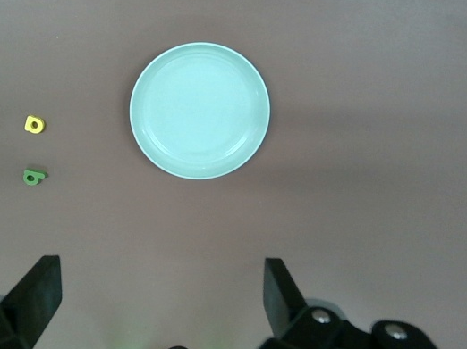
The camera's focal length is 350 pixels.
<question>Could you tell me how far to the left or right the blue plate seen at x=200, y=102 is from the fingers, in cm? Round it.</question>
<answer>right 3 centimetres</answer>
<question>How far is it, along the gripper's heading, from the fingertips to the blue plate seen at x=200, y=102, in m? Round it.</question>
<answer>about 0.36 metres</answer>
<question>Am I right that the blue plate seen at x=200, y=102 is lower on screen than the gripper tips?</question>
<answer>no</answer>
